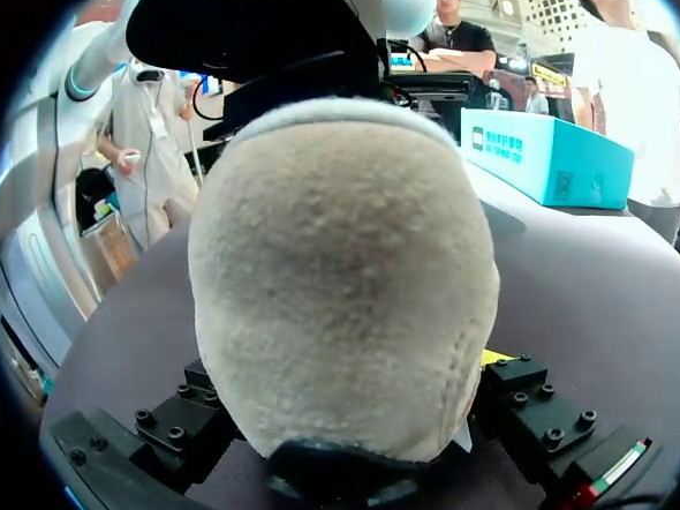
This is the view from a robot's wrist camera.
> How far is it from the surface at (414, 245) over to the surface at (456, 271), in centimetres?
about 1.1 centimeters
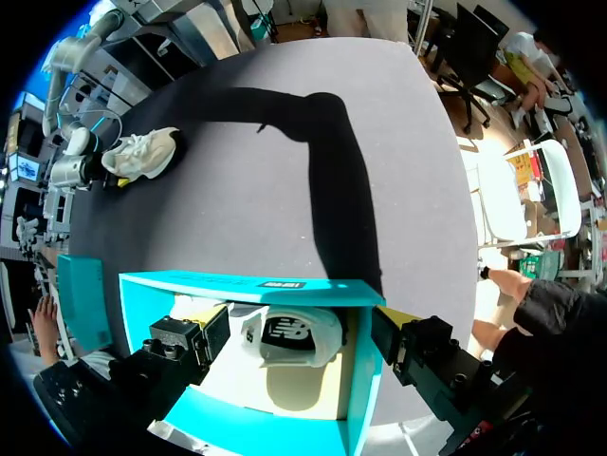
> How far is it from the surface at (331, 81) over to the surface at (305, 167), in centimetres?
about 23.2 centimeters
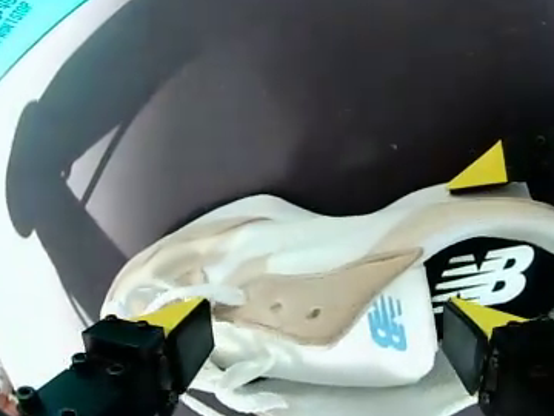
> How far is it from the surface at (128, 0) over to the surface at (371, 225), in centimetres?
about 26.7 centimeters
